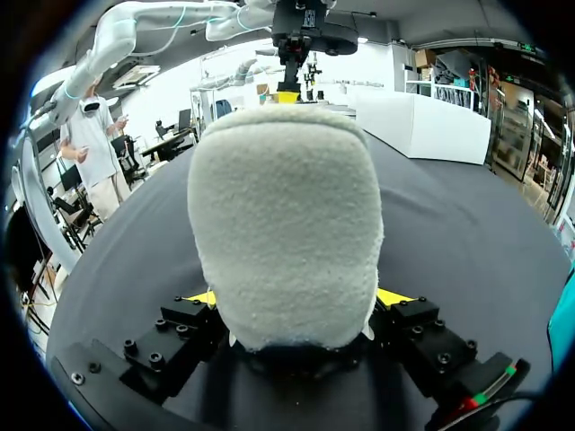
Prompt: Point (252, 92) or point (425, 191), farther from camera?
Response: Point (252, 92).

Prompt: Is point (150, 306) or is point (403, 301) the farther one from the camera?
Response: Point (150, 306).

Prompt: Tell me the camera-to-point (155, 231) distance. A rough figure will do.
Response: 8 inches.

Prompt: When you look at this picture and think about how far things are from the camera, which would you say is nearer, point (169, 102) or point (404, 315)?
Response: Point (404, 315).

